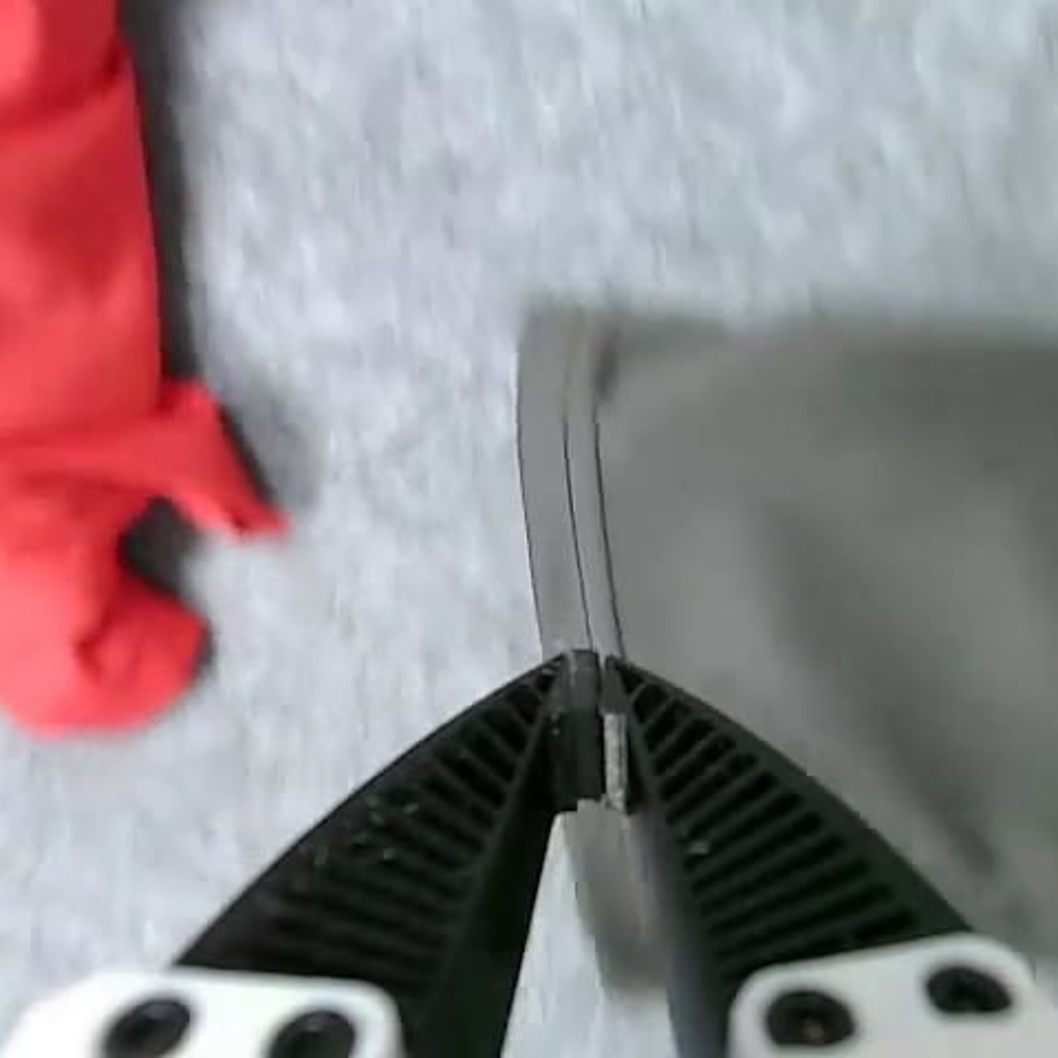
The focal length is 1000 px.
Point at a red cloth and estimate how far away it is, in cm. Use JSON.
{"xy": [76, 430], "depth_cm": 18.1}
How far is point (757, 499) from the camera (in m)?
0.216
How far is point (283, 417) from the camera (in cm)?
21.4
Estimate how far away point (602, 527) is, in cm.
22.0
